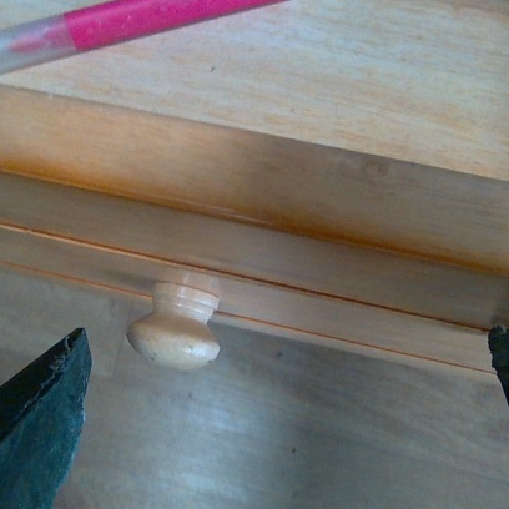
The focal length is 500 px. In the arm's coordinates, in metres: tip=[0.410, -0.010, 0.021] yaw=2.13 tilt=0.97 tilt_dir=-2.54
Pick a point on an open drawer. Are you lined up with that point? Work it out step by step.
Open drawer: pixel (368, 192)
Going straight down, the gripper lands at: (272, 436)
Error right in the image ≈ 0.012 m
Error up in the image ≈ 0.014 m
Image right, in the arm's axes = (cos(yaw), sin(yaw)) = (cos(2.13), sin(2.13)) = (-0.531, 0.848)
Image up, in the arm's axes = (-sin(yaw), cos(yaw)) = (-0.848, -0.531)
Move = error right * image right + error up * image up = 0.012 * (-0.531, 0.848) + 0.014 * (-0.848, -0.531) = (-0.018, 0.003) m
New position = tip + move = (0.410, -0.010) + (-0.018, 0.003) = (0.392, -0.007) m
Length of the move = sqrt((-0.018)^2 + 0.003^2) = 0.018 m
Lined up (within 0.02 m)? 0.018 < 0.02, so yes
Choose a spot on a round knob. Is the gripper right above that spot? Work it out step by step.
Round knob: pixel (175, 328)
Going straight down, the gripper lands at: (272, 436)
Error right in the image ≈ -0.025 m
Error up in the image ≈ 0.006 m
Image right, in the arm's axes = (cos(yaw), sin(yaw)) = (cos(2.13), sin(2.13)) = (-0.531, 0.848)
Image up, in the arm's axes = (-sin(yaw), cos(yaw)) = (-0.848, -0.531)
Move = error right * image right + error up * image up = -0.025 * (-0.531, 0.848) + 0.006 * (-0.848, -0.531) = (0.008, -0.024) m
New position = tip + move = (0.410, -0.010) + (0.008, -0.024) = (0.418, -0.034) m
Length of the move = sqrt(0.008^2 + (-0.024)^2) = 0.025 m
Lined up (within 0.02 m)? 0.025 >= 0.02, so no
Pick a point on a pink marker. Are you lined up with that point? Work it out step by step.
Pink marker: pixel (156, 13)
Going straight down, the gripper lands at: (272, 436)
Error right in the image ≈ -0.041 m
Error up in the image ≈ 0.118 m
Image right, in the arm's axes = (cos(yaw), sin(yaw)) = (cos(2.13), sin(2.13)) = (-0.531, 0.848)
Image up, in the arm's axes = (-sin(yaw), cos(yaw)) = (-0.848, -0.531)
Move = error right * image right + error up * image up = -0.041 * (-0.531, 0.848) + 0.118 * (-0.848, -0.531) = (-0.078, -0.097) m
New position = tip + move = (0.410, -0.010) + (-0.078, -0.097) = (0.332, -0.107) m
Length of the move = sqrt((-0.078)^2 + (-0.097)^2) = 0.124 m
Lined up (within 0.02 m)? 0.124 >= 0.02, so no
